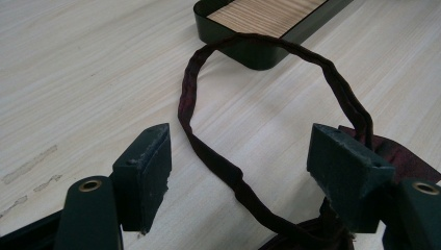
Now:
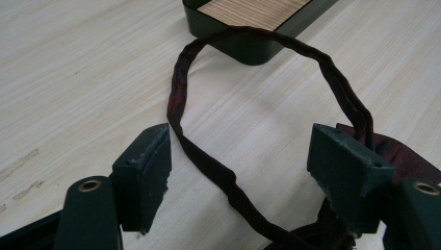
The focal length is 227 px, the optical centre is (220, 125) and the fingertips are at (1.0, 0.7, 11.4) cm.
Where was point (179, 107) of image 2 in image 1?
[189, 108]
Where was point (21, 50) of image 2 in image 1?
[41, 53]
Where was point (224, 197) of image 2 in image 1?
[231, 193]
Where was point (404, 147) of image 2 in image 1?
[403, 148]
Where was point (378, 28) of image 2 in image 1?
[380, 36]
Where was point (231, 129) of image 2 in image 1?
[238, 130]
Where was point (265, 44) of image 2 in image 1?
[271, 50]
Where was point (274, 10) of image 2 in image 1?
[280, 19]
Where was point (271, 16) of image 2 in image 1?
[277, 23]
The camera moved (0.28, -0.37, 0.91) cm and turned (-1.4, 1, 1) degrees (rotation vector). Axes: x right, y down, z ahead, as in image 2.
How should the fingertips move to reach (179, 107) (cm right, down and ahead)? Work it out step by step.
In image 1: (189, 108)
Lens distortion: small
Corrected for the turn = (189, 108) rotated by (1.4, -1, -1) degrees = (185, 103)
Parallax in x = 185 - 179 = 6 px, too small to triangulate
Depth by eye ~ 17.5 cm
Right of the camera = (x - centre x) * depth / focal length = (179 - 220) * 17.5 / 227 = -3.2 cm
Down from the camera = (y - centre y) * depth / focal length = (107 - 125) * 17.5 / 227 = -1.4 cm
From the fingertips = (right, down, depth) - fingertips = (-3.2, -1.4, 17.5) - (1.0, 0.7, 11.4) = (-4.2, -2.1, 6.1) cm
Is that point where the fingertips would close? no
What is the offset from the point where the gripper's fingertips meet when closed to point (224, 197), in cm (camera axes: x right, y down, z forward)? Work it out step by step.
In image 1: (231, 193)
Lens distortion: small
Corrected for the turn = (231, 193) rotated by (1.4, -1, -1) degrees = (228, 187)
Parallax in y = 187 - 197 = -10 px
Pixels from centre = 187 - 125 = 62 px
Depth = (focal length * move down - pixels from centre * move ahead) / parallax = (227 * (-0.37) - 62 * 0.91) / (-10) = (-83.99 - 56.42) / (-10) = -140.41 / (-10) = 14.0 cm
Right of the camera = (x - centre x) * depth / focal length = (224 - 220) * 14.0 / 227 = 0.2 cm
Down from the camera = (y - centre y) * depth / focal length = (197 - 125) * 14.0 / 227 = 4.4 cm
From the fingertips = (right, down, depth) - fingertips = (0.2, 4.4, 14.0) - (1.0, 0.7, 11.4) = (-0.8, 3.7, 2.6) cm
Is that point where the fingertips would close? no
